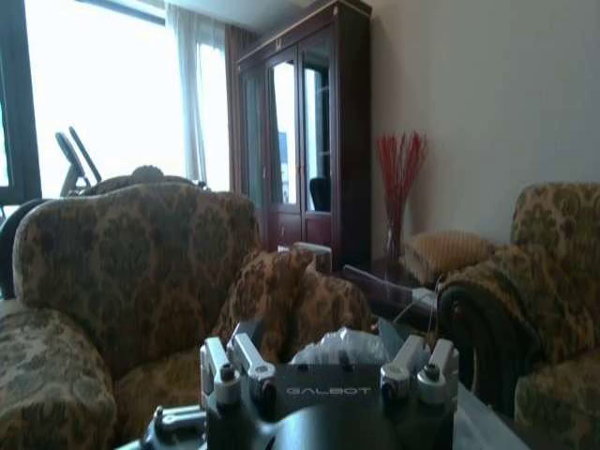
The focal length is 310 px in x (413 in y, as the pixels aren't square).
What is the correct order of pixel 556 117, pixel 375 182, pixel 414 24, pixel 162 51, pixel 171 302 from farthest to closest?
pixel 162 51 > pixel 375 182 > pixel 414 24 > pixel 556 117 > pixel 171 302

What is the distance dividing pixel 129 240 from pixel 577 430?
5.346 feet

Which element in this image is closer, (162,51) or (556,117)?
(556,117)

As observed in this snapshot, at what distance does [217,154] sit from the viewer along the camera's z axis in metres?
3.381

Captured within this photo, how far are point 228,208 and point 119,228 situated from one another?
48.6 centimetres

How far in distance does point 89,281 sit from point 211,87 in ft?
8.407

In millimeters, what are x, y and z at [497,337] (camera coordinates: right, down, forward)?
(736, 306, 1152)

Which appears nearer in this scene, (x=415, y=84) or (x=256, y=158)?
(x=415, y=84)

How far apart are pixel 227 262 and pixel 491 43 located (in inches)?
73.72

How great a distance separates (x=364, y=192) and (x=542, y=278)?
1472 millimetres

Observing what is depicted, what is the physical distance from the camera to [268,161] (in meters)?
3.067

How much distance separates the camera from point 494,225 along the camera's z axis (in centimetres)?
193.7

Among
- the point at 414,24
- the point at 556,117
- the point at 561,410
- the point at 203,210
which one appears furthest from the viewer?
the point at 414,24

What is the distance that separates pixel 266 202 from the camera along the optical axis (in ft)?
10.192

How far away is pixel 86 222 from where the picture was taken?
112.8 centimetres

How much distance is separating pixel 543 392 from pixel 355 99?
6.214 ft

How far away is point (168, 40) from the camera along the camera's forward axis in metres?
3.062

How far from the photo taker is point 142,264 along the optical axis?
4.046 feet

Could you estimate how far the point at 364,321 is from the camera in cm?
120.4

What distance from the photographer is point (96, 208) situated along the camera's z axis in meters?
1.160

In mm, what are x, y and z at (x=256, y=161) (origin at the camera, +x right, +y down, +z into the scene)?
(-510, -552, 3301)

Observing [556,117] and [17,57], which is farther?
[17,57]

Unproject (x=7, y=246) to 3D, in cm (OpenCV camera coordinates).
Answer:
(-107.2, 4.5, 109.8)
